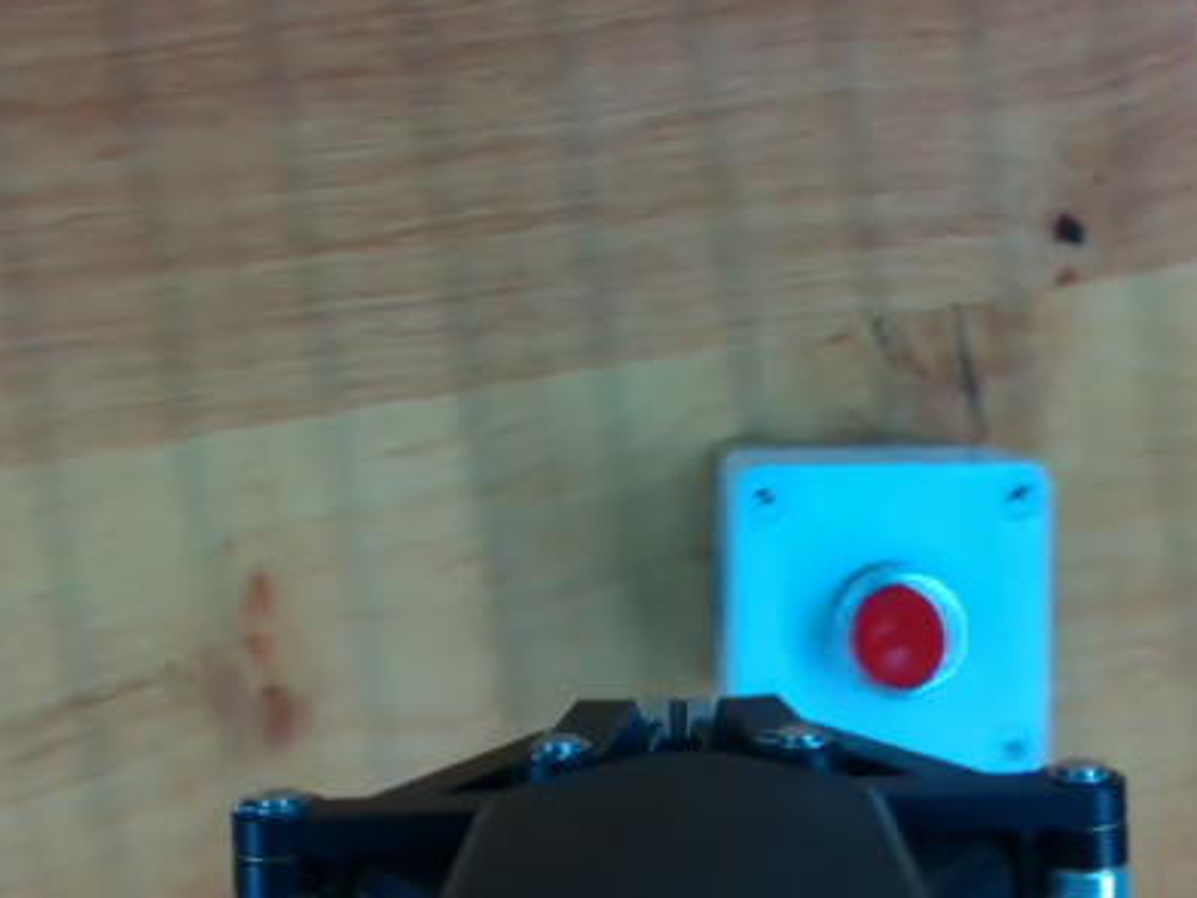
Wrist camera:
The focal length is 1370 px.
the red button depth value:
31.1 cm
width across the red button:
2.4 cm
